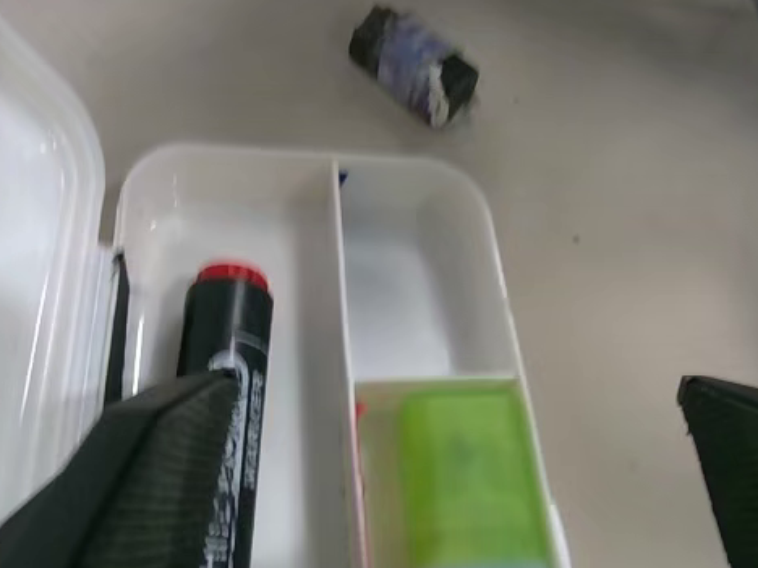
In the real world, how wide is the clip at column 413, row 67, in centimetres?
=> Looks like 2.2 centimetres.
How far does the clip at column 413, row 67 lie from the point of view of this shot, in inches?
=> That's 7.3 inches.
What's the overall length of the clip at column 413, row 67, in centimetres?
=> 4.2 centimetres end to end.
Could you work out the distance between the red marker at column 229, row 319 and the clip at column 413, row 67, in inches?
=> Roughly 4.0 inches in a straight line.
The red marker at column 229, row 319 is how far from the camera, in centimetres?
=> 13.6 centimetres or so.
